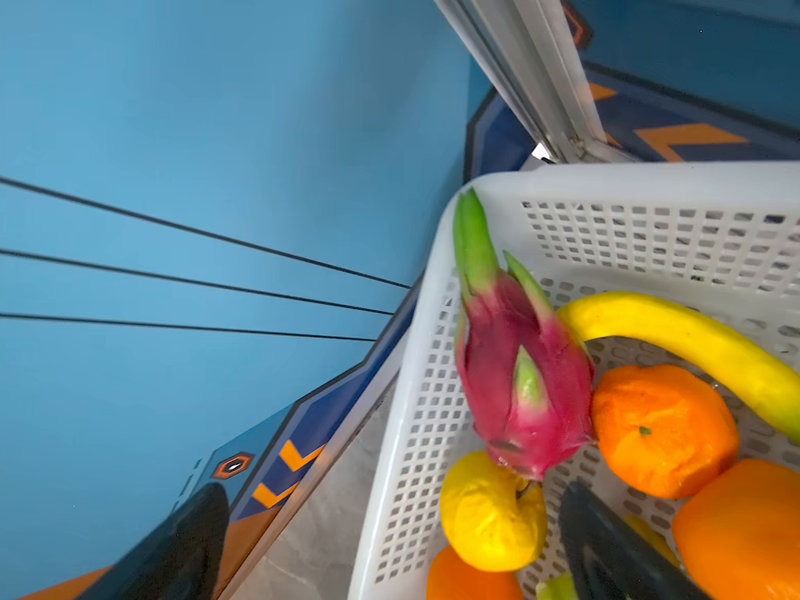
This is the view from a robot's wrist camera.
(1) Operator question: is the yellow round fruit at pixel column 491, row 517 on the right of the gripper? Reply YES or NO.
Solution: YES
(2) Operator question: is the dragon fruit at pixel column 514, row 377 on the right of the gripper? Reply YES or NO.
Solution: YES
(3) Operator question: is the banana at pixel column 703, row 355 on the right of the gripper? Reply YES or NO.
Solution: YES
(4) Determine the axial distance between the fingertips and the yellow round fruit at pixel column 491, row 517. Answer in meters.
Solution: 0.087 meters
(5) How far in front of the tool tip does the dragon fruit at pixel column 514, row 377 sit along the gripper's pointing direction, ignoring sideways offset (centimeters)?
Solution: 10.1 centimeters
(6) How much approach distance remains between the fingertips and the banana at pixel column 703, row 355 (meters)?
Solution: 0.105 meters
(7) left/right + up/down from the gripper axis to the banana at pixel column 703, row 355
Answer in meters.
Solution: 0.184 meters to the right, 0.031 meters down
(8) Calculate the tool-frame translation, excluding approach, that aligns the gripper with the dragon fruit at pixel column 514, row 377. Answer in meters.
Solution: 0.073 meters to the right, 0.042 meters down
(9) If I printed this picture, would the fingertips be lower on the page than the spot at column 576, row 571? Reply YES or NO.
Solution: NO
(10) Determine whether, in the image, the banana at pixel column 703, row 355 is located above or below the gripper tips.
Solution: above
